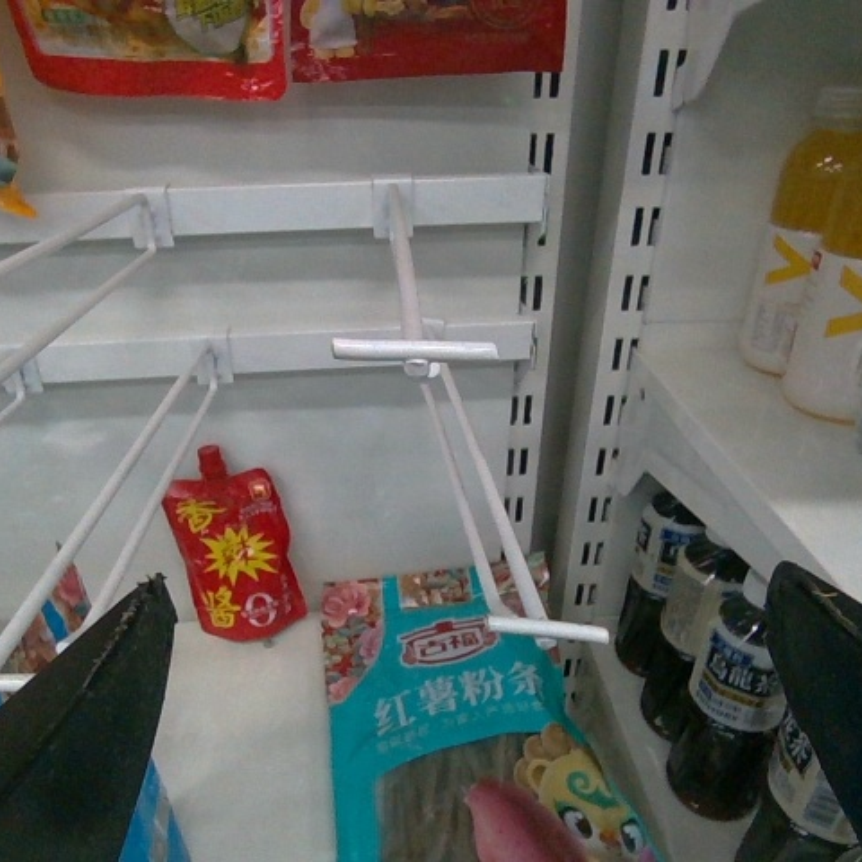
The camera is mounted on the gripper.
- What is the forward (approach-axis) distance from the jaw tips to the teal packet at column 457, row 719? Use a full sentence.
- Moving straight along its axis, the tool tip reaches the level of the teal packet at column 457, row 719 after 25.3 centimetres.
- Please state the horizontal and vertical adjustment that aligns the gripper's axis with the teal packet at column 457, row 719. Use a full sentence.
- Move the gripper 3.2 centimetres to the right and 33.5 centimetres down.
